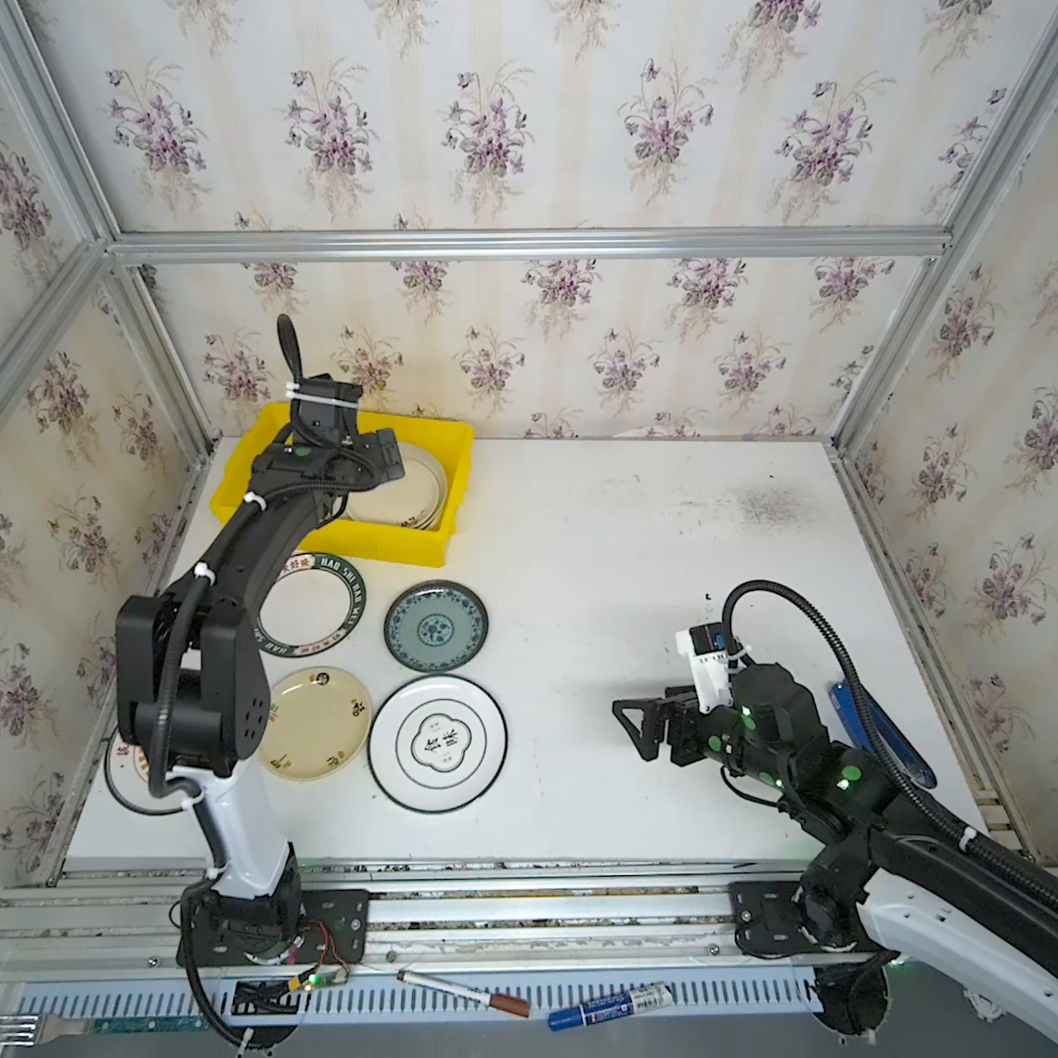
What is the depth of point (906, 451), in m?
1.12
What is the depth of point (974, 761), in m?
0.89
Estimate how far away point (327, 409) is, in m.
0.71
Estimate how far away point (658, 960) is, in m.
0.73
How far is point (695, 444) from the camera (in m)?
1.28
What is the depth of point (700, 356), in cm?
117.5
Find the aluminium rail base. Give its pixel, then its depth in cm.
(535, 936), 74.0 cm
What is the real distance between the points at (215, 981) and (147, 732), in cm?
39.4
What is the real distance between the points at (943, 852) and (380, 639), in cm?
68.4
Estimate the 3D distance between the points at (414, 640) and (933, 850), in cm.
64.7
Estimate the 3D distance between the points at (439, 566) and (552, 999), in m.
0.57
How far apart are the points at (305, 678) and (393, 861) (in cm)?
26.0
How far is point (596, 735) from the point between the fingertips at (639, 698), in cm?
9.3
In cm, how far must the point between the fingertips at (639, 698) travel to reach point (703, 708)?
10.5
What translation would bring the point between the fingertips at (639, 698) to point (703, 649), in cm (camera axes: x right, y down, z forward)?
5.1, -7.8, -9.0
